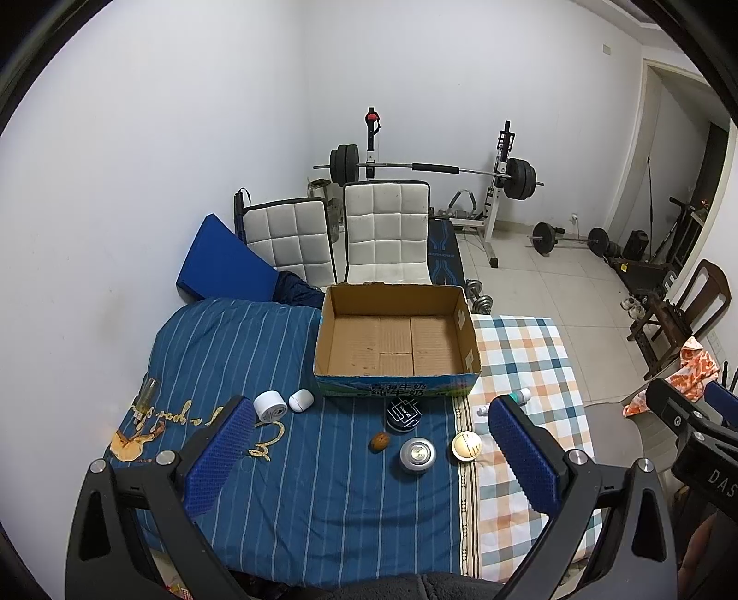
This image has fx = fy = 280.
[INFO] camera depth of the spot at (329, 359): 0.64 m
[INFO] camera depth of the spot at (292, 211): 1.07 m
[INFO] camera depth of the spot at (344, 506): 0.43 m
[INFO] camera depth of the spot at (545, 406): 0.54 m
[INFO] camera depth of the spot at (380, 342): 0.69 m
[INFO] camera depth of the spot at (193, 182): 0.74 m
